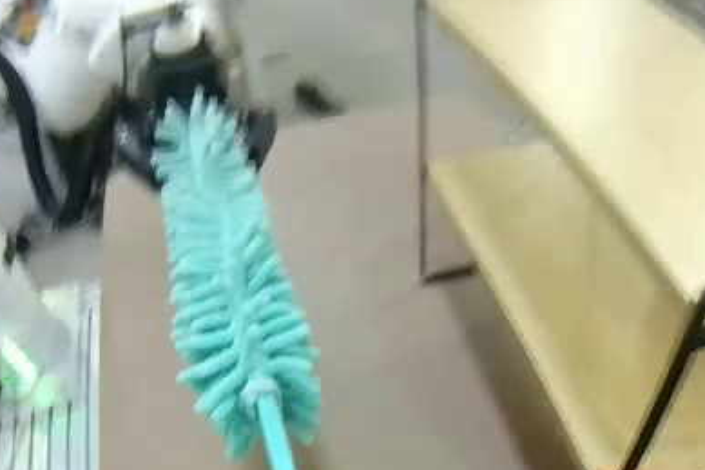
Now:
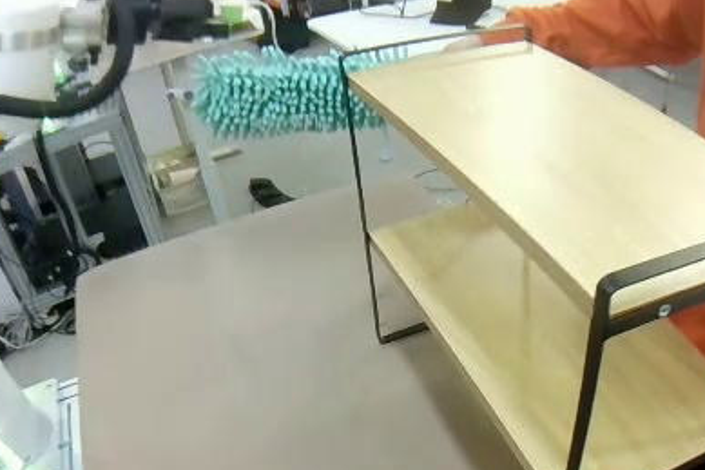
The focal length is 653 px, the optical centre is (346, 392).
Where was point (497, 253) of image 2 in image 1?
[561, 205]
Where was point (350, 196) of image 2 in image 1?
[402, 120]
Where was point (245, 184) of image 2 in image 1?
[290, 89]
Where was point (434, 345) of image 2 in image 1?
[479, 291]
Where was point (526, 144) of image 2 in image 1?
[617, 102]
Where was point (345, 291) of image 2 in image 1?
[389, 221]
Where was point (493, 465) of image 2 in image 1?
[531, 429]
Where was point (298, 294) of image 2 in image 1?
[339, 220]
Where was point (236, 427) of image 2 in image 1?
hidden
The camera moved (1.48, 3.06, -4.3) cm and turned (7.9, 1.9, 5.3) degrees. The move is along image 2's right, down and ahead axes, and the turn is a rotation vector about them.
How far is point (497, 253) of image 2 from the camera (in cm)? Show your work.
Match in image 1: (561, 205)
Lens distortion: too large to triangulate
Depth by eye ≈ 63.7 cm
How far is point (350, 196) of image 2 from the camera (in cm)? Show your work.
Match in image 1: (402, 120)
Lens distortion: too large to triangulate
Depth by eye ≈ 106.5 cm
